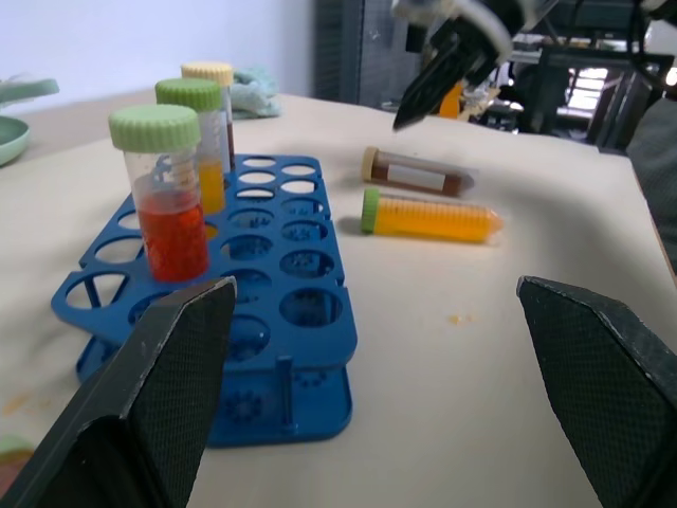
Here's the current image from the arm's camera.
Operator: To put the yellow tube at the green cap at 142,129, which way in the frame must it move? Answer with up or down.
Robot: up
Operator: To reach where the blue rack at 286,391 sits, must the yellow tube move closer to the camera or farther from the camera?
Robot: closer
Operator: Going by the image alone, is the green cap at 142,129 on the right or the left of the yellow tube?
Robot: left
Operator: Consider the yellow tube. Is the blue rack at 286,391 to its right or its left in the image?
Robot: left
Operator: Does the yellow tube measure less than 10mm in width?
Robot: no
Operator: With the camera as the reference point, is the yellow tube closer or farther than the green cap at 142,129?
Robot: farther
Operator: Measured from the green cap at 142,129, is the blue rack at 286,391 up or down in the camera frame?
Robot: down
